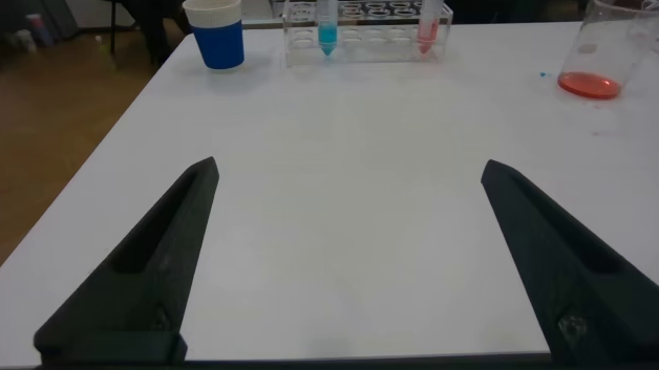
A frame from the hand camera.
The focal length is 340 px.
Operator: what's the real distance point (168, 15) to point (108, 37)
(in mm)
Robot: 1026 mm.
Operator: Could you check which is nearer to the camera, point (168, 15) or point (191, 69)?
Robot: Point (191, 69).
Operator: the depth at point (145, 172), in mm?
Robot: 338 mm.
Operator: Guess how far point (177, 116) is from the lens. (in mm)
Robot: 410 mm.
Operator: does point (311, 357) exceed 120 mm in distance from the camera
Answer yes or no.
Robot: Yes.
